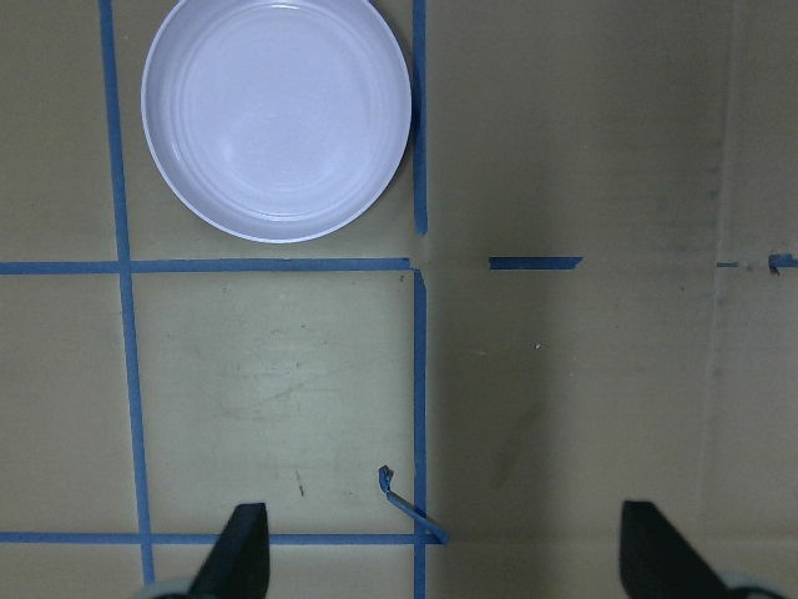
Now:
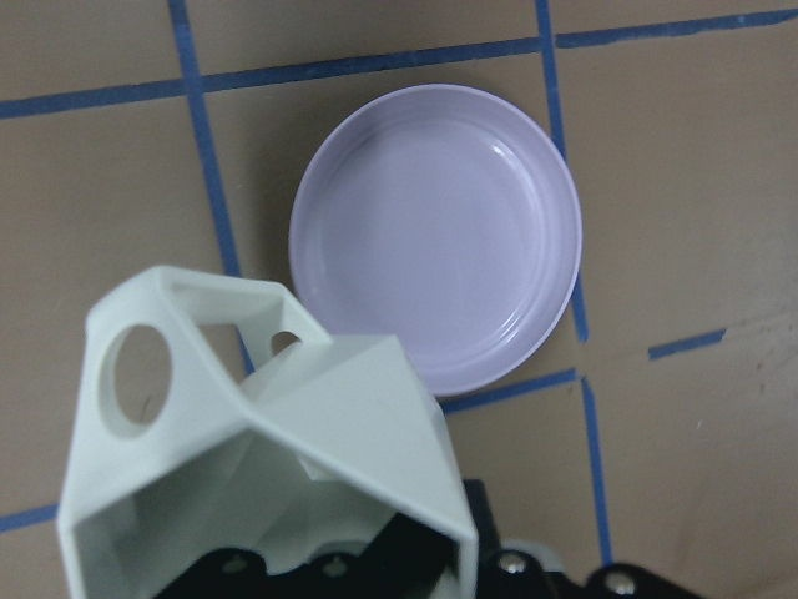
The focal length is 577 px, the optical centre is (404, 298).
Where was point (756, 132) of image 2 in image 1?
[647, 57]
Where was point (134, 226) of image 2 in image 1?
[44, 58]
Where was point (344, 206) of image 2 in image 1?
[207, 65]
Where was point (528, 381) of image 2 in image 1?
[360, 260]
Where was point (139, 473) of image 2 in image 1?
out of view
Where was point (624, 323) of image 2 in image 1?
[466, 227]
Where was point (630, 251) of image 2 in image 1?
[482, 156]
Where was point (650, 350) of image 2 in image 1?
[492, 259]
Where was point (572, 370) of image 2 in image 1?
[407, 259]
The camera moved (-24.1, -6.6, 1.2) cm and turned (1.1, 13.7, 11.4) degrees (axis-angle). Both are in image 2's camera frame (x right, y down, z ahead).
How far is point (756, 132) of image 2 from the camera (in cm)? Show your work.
In image 1: (647, 57)
Lens distortion: small
Without the rotation = (647, 57) rotated by (-1.1, -13.7, -11.4) degrees = (450, 56)
Disparity in x = 450 − 756 = -306 px
Pixels from centre = 450 − 404 = 46 px
Depth = (focal length × move right − pixels from centre × move ahead) ÷ disparity = (577 × (-24.1) − 46 × 1.2) ÷ (-306) = (-13905.7 − 55.2) ÷ (-306) = -13960.9 ÷ (-306) = 45.6 cm
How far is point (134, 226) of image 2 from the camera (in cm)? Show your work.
In image 1: (44, 58)
Lens distortion: small
Without the rotation = (44, 58) rotated by (-1.1, -13.7, -11.4) degrees = (-235, 126)
Disparity in x = -235 − 134 = -369 px
Pixels from centre = -235 − 404 = -639 px
Depth = (focal length × move right − pixels from centre × move ahead) ÷ disparity = (577 × (-24.1) − (-639) × 1.2) ÷ (-369) = (-13905.7 − (-766.8)) ÷ (-369) = -13138.9 ÷ (-369) = 35.6 cm
